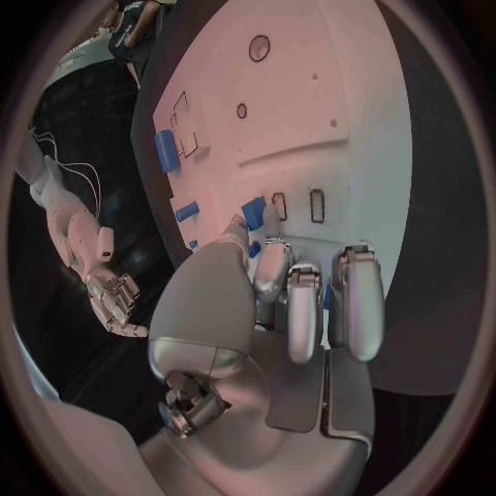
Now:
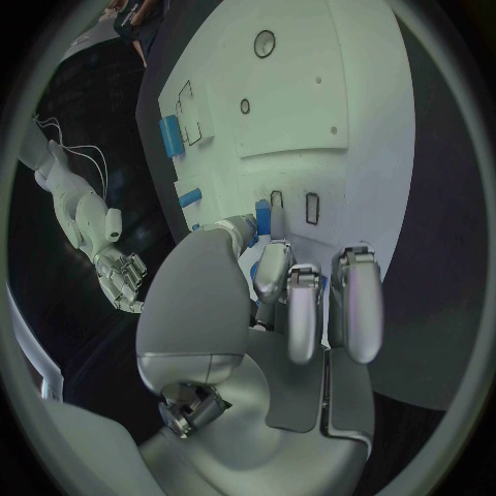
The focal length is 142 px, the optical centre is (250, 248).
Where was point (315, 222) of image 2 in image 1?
[321, 220]
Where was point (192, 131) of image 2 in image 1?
[188, 143]
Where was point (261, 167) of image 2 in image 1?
[261, 172]
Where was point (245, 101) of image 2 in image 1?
[242, 106]
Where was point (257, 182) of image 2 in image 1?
[257, 187]
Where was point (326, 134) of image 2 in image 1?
[326, 128]
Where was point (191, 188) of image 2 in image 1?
[188, 202]
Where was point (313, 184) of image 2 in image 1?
[317, 180]
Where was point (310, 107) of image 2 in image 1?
[308, 104]
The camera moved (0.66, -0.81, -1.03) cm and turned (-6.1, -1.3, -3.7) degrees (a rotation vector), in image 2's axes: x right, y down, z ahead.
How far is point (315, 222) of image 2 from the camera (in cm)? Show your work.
In image 1: (321, 220)
Lens distortion: too large to triangulate
Depth by eye ~ 11.8 cm
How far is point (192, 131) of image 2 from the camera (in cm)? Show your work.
In image 1: (188, 143)
Lens distortion: too large to triangulate
Depth by eye ~ 15.5 cm
